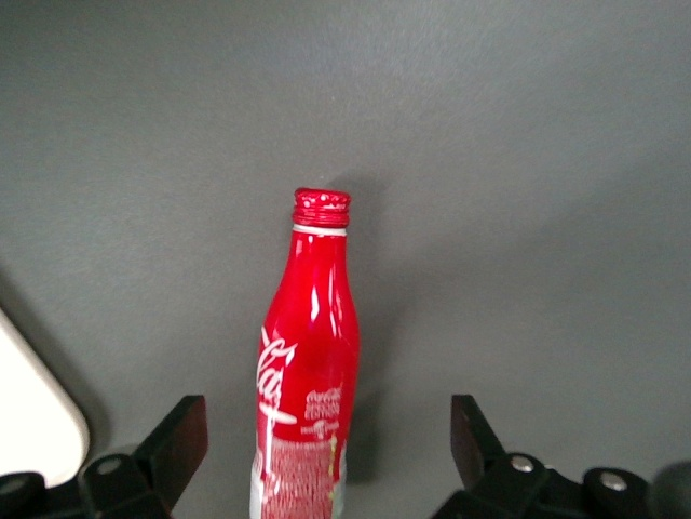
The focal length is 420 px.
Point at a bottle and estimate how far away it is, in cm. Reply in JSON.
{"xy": [312, 323], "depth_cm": 18.3}
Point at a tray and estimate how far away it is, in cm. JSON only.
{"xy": [34, 417], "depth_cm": 24.0}
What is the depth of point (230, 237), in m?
0.23
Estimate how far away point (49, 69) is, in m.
0.22
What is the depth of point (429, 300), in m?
0.24
